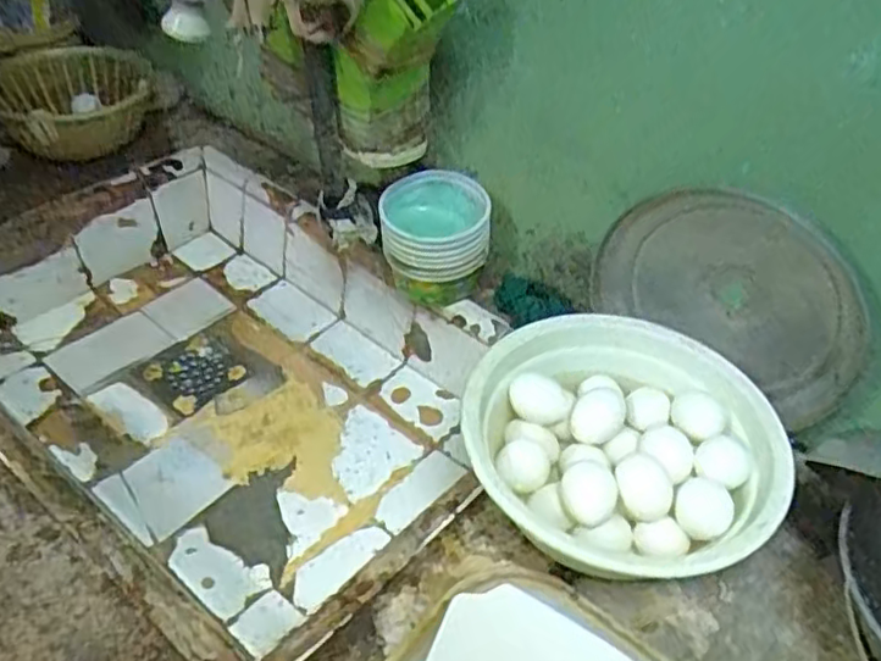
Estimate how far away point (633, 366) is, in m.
0.601
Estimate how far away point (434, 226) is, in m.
0.773
